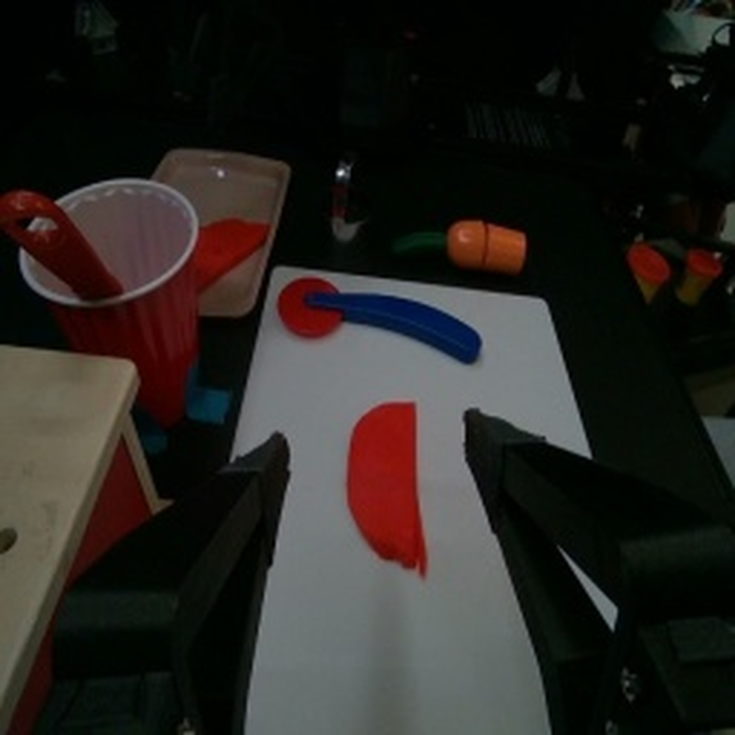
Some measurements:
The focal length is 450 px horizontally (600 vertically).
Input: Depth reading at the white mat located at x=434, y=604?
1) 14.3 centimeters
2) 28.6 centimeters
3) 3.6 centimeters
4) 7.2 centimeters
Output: 2)
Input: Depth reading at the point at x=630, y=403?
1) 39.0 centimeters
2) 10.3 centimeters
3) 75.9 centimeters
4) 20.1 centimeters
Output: 1)
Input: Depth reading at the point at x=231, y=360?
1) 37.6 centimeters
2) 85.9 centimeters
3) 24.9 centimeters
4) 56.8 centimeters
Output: 1)
